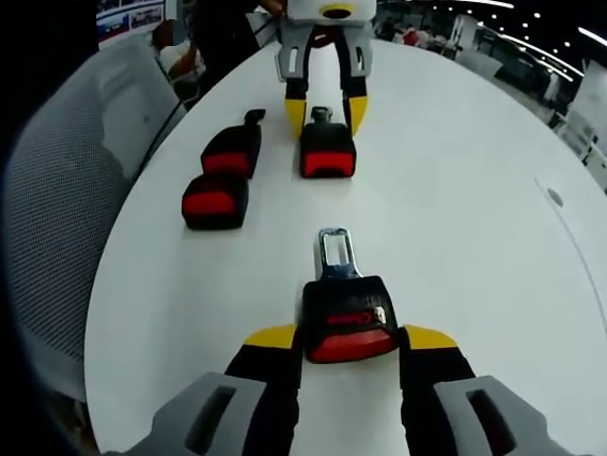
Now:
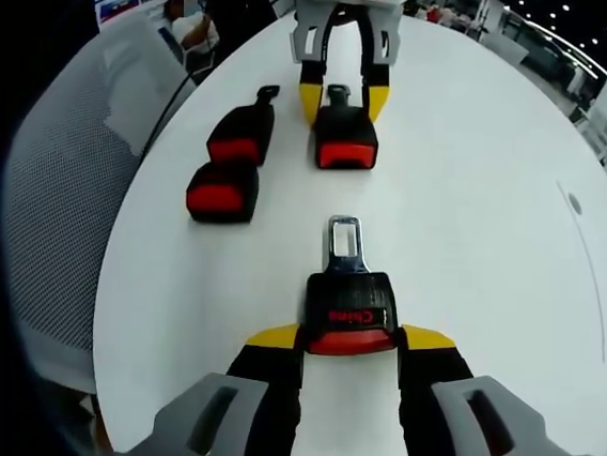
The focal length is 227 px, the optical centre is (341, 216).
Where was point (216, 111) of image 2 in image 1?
[207, 133]
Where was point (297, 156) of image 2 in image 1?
[284, 171]
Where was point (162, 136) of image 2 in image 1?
[156, 156]
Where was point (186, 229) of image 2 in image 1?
[181, 236]
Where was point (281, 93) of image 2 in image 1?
[267, 116]
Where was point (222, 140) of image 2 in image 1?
[215, 154]
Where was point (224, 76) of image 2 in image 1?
[213, 102]
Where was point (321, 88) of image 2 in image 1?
[304, 103]
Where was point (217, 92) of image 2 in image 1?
[207, 116]
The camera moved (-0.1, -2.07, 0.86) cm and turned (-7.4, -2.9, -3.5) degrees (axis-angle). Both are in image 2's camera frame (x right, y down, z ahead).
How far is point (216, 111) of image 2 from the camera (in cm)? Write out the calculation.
In image 1: (207, 133)
Lens distortion: too large to triangulate
Estimated depth ~ 23.3 cm
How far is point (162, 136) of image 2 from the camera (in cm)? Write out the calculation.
In image 1: (156, 156)
Lens distortion: too large to triangulate
Estimated depth ~ 20.8 cm
